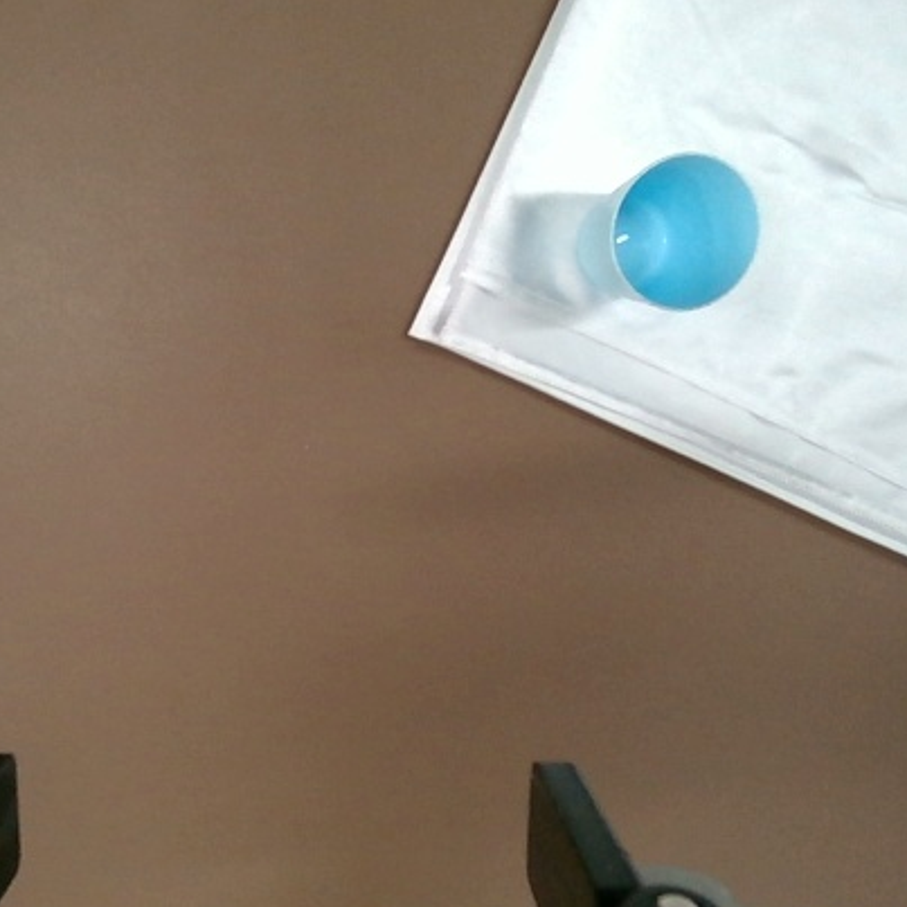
my fingertips and the blue cup, less than 30 centimetres apart? -> no
